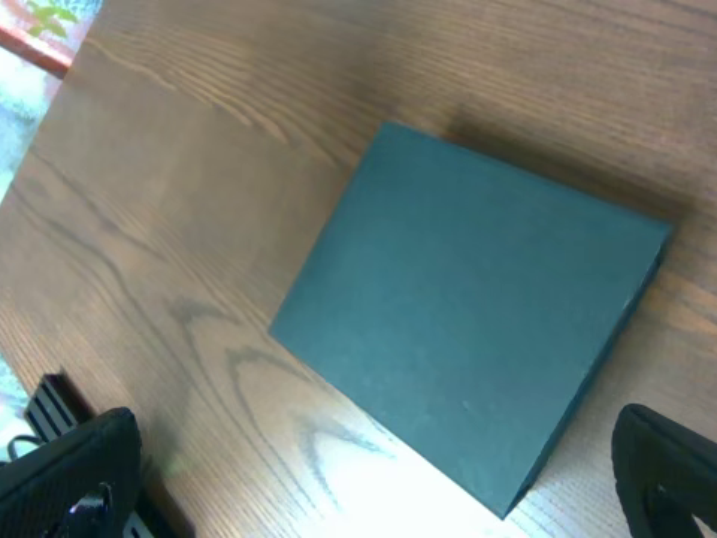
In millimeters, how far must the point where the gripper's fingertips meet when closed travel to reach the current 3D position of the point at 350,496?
333

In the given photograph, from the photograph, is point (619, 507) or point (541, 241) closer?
point (541, 241)

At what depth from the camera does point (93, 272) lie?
0.630 meters

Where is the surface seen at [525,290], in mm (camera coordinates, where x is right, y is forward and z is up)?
(96, 277, -12)

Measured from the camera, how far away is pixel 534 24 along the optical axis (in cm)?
39.9

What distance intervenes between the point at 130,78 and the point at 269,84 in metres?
0.272

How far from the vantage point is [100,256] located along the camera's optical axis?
630 mm

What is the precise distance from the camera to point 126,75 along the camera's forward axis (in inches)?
27.30

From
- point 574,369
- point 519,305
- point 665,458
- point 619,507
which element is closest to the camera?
point 665,458

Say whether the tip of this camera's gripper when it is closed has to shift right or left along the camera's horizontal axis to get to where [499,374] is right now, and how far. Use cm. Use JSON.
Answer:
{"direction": "right", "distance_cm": 7.9}

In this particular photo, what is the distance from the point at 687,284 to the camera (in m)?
0.308

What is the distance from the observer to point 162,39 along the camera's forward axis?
667mm

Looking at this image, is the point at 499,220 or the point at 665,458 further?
the point at 499,220

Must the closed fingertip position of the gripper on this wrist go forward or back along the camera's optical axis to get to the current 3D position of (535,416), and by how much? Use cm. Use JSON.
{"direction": "forward", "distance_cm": 16.6}

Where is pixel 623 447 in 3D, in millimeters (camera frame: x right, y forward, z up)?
(50, 90, -34)

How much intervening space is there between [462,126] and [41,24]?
729 mm

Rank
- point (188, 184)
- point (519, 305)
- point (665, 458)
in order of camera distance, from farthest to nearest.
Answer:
1. point (188, 184)
2. point (519, 305)
3. point (665, 458)

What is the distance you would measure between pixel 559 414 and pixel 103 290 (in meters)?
0.558

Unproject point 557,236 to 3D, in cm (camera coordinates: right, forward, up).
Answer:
(11.4, 27.4, 1.8)

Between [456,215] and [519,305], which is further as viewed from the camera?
[456,215]

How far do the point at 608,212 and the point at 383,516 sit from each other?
0.277 m

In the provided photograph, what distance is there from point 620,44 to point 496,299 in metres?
0.236

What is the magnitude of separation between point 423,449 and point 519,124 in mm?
261

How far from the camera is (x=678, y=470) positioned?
0.073m

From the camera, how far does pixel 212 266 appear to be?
1.723 feet

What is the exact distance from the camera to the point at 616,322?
0.251m

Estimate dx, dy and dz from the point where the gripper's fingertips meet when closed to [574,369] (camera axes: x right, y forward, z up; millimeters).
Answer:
(114, 161, -20)
